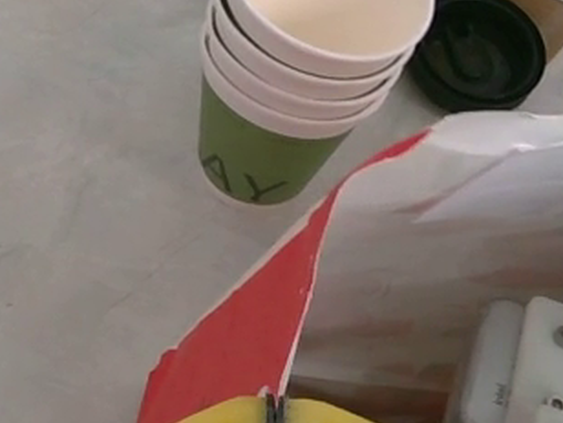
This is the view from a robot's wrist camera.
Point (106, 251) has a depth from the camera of 37.4 cm.
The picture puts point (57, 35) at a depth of 42.7 cm.
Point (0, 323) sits 34.5 cm from the camera.
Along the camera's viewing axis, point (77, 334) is 35.2 cm out.
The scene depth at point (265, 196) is 38.3 cm.
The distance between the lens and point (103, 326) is 35.6 cm.
